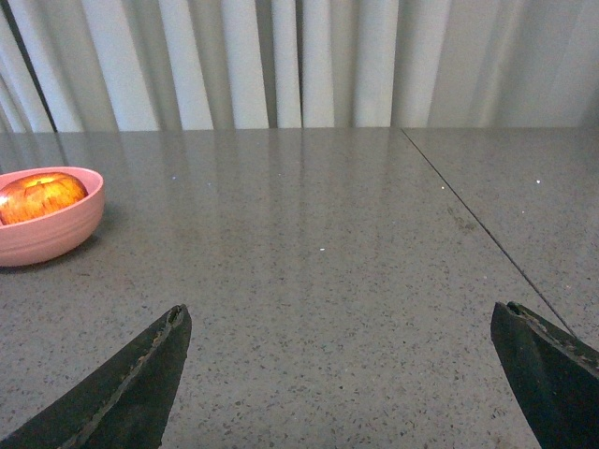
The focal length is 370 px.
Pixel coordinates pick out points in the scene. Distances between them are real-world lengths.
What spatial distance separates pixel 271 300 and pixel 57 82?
65.3 centimetres

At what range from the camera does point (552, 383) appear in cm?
7.9

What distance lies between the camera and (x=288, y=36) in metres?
0.642

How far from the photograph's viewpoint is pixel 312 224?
39.9 cm

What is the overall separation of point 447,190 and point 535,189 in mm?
114

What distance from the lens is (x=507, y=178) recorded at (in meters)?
0.502

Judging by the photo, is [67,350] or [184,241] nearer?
[67,350]

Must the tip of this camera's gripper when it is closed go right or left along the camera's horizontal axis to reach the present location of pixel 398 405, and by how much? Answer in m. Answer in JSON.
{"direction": "right", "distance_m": 0.049}

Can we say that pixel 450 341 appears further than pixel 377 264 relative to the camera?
No

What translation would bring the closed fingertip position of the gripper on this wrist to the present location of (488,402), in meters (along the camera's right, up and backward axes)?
(0.101, -0.078, -0.113)

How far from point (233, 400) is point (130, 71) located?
25.68 inches

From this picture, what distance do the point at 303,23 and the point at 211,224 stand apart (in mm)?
430

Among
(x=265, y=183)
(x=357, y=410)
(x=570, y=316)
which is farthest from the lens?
(x=265, y=183)

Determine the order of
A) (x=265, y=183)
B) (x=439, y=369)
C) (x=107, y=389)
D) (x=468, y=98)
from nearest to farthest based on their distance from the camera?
(x=107, y=389)
(x=439, y=369)
(x=265, y=183)
(x=468, y=98)

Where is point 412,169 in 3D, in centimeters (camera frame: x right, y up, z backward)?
(16.0, 8.5, -53.1)

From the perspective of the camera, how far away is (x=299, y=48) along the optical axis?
666 millimetres

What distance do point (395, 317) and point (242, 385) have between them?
119 millimetres

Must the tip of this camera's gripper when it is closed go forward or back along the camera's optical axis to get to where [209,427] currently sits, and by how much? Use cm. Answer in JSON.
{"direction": "forward", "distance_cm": 10.3}

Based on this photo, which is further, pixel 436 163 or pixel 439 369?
pixel 436 163

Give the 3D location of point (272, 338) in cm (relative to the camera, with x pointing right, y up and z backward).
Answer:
(-1.9, -7.6, -25.8)

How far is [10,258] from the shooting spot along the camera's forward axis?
0.307 meters

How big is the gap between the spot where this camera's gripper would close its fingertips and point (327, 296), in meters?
0.199

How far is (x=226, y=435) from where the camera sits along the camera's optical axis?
0.199m

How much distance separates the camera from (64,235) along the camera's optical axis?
31.8 centimetres

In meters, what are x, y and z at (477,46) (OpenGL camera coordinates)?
(0.319, 0.328, -0.662)

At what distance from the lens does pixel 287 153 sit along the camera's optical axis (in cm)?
59.6

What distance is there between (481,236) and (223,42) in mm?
559
